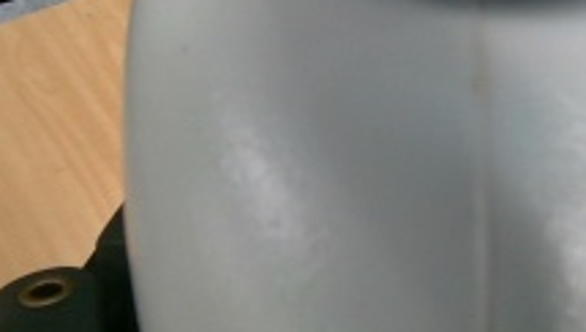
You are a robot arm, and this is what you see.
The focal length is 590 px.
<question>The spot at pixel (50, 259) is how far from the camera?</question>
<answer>about 37.3cm</answer>
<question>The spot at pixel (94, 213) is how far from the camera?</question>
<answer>about 39.4cm</answer>
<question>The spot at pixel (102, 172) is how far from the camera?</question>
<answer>about 41.4cm</answer>
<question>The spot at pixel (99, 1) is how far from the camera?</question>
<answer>about 53.6cm</answer>
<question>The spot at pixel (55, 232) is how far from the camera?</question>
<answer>about 38.5cm</answer>
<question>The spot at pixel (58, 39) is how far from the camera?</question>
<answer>about 50.4cm</answer>
